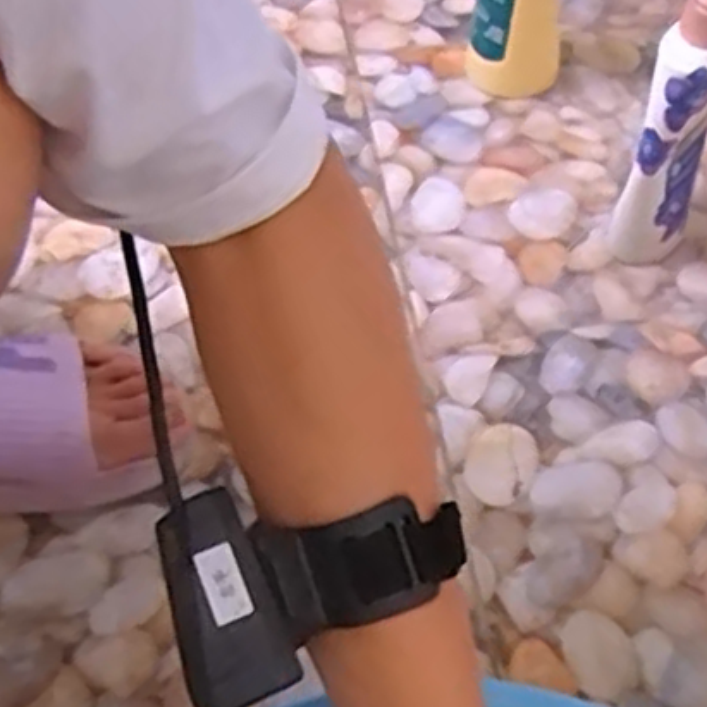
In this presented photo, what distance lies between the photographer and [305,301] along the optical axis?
13.85 inches

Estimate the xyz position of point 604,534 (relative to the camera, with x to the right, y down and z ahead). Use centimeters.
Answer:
(15.0, 10.8, 61.9)

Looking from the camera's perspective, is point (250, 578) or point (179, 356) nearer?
point (250, 578)

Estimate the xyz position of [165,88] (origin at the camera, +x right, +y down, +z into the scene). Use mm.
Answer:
(-52, -75, 298)

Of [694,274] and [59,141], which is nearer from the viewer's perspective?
[59,141]

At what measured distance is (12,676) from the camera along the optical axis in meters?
0.59

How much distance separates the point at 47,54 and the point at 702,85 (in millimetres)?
435

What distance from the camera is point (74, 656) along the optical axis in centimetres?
58.9

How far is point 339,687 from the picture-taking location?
37.1cm

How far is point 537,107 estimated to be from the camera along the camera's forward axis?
818mm

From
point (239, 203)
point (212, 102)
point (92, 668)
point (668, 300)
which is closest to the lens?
point (212, 102)

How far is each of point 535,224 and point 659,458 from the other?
0.20 m

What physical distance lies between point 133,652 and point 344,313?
0.32 metres

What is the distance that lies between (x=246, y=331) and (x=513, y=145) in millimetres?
490

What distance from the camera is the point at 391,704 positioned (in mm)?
358

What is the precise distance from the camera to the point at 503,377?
68.5 cm

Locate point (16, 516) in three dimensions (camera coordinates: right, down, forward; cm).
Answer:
(-19.5, 9.4, 64.0)

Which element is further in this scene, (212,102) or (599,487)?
(599,487)

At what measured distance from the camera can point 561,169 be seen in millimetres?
787

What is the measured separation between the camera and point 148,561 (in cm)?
62.3

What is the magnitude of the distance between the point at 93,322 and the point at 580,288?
0.33 m

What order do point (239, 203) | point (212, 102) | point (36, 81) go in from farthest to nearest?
point (239, 203) → point (212, 102) → point (36, 81)

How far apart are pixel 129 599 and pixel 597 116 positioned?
506mm
